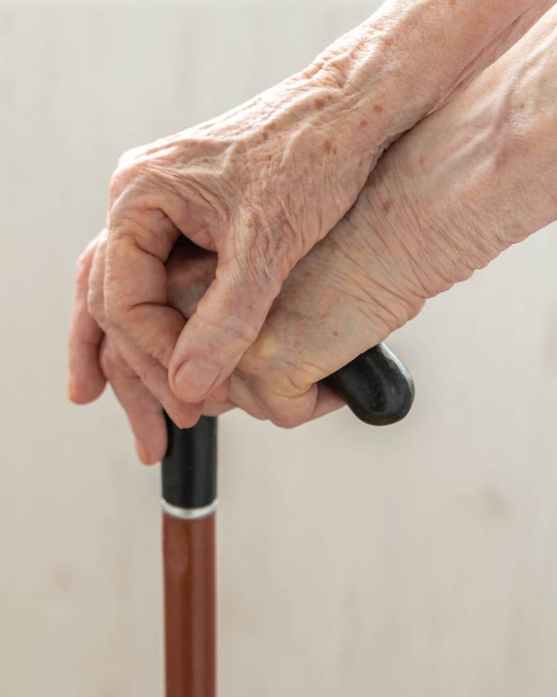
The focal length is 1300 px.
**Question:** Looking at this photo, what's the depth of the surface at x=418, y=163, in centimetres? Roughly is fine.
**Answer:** ~44 centimetres

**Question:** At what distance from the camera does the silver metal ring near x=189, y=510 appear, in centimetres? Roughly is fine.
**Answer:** ~52 centimetres

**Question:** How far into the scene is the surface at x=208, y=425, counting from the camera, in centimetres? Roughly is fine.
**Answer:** ~51 centimetres

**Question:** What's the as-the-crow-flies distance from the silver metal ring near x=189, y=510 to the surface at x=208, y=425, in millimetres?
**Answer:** ~35 millimetres

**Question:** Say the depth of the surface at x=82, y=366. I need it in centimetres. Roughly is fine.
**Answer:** ~54 centimetres

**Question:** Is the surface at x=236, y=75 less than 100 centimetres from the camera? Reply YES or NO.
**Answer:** YES

